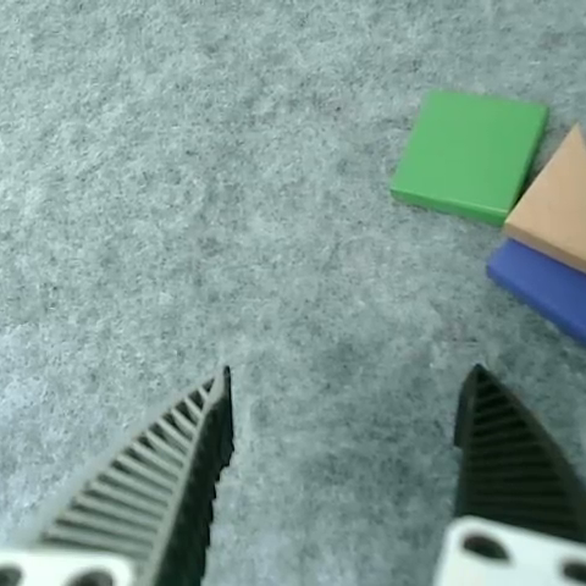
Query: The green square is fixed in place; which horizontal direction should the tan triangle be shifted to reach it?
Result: Left
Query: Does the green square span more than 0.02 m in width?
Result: Yes
